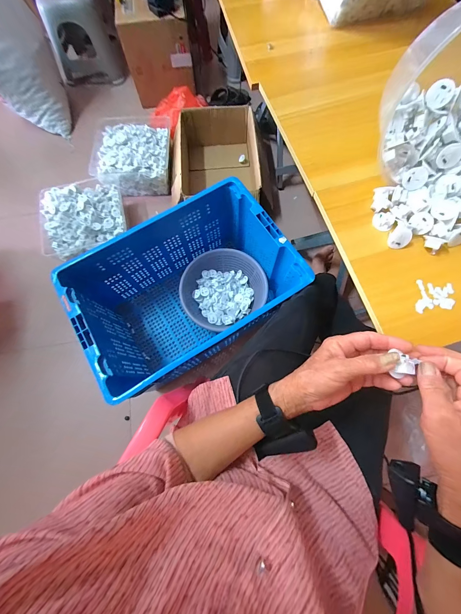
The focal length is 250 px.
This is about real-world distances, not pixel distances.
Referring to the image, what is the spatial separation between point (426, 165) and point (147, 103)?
126.5 cm

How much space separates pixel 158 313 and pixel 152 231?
1.082 ft

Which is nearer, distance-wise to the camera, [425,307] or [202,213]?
[425,307]

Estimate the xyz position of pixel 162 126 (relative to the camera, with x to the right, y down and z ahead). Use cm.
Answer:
(-28.6, -76.7, 105.2)

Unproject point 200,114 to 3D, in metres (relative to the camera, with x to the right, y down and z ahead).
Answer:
(-0.124, -0.808, 1.042)

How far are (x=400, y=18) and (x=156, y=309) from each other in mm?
1084

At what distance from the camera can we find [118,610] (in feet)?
0.576

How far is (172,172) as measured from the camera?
106.0 centimetres

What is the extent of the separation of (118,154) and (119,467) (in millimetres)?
1115

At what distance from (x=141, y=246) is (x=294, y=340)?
533mm

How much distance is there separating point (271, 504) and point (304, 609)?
0.274 ft

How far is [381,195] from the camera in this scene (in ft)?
1.319

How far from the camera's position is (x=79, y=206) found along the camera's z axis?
0.890 metres

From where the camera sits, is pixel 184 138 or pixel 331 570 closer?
pixel 331 570

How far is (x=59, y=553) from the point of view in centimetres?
16.8

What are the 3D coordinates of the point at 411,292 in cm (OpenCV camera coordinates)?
(27.0, -2.1, 37.1)

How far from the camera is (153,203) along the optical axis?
1103mm

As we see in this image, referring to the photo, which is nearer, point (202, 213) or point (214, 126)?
point (202, 213)

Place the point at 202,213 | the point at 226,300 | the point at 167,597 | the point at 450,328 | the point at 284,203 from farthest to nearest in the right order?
the point at 284,203, the point at 226,300, the point at 202,213, the point at 450,328, the point at 167,597

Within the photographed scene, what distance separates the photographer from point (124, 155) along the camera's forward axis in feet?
3.240

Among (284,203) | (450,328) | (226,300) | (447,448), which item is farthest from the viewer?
(284,203)

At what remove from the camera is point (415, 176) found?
389 millimetres

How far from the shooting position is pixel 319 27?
67.7 centimetres
